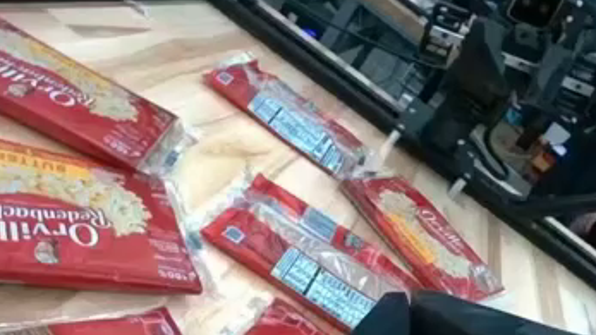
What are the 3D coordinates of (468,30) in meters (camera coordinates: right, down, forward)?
(0.192, -0.154, 0.625)

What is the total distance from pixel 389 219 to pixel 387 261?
0.057 metres

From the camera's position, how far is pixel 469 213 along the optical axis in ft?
2.312

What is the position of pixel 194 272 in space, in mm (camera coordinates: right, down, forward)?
(-61, 64, 339)

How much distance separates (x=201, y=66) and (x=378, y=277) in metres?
0.320

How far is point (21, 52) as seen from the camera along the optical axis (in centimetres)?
43.0

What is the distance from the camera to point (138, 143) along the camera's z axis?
1.353 feet

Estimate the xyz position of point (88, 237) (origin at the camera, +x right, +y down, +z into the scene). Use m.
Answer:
(-0.112, 0.039, 0.309)

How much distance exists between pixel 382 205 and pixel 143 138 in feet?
0.766

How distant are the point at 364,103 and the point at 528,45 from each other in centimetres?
24.9

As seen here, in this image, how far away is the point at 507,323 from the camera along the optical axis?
0.077 meters

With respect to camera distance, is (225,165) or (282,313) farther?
(225,165)

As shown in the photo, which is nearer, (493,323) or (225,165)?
(493,323)

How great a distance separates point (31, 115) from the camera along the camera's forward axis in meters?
0.379

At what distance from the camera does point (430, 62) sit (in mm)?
641

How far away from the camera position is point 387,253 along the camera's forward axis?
0.501 m

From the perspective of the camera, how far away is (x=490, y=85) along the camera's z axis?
59.4 centimetres

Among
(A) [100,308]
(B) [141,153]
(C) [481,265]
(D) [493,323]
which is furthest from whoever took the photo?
(C) [481,265]

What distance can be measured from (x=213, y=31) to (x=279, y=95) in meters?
0.171

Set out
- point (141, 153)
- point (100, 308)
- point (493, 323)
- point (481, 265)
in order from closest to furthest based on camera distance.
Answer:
point (493, 323) < point (100, 308) < point (141, 153) < point (481, 265)

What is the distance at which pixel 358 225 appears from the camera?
514 mm

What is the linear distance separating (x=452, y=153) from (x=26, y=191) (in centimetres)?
55.4

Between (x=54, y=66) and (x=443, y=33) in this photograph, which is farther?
(x=443, y=33)
